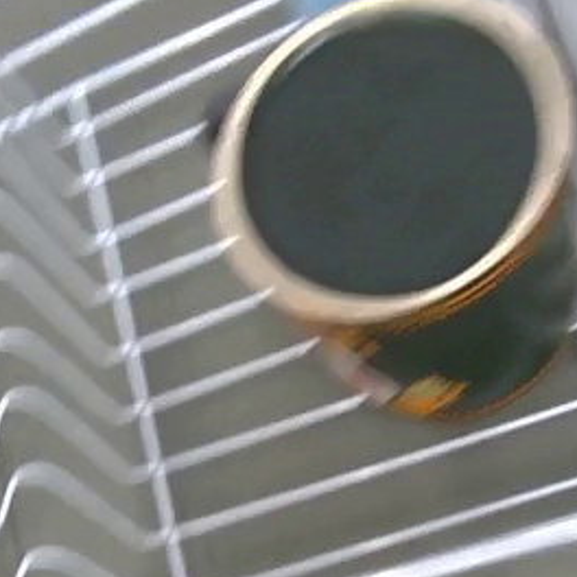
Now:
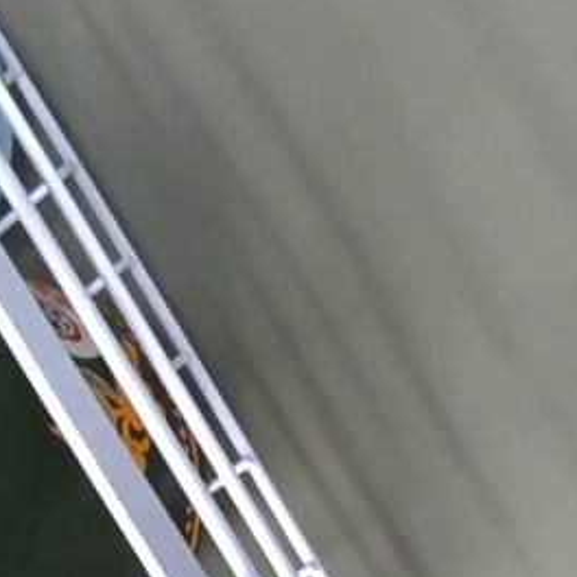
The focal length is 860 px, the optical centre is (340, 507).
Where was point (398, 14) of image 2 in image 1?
out of view
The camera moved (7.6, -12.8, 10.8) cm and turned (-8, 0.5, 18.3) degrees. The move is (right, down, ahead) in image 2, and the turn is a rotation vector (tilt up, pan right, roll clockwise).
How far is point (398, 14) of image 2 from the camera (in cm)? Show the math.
In image 1: out of view, so can't triangulate
Depth: about 20.7 cm
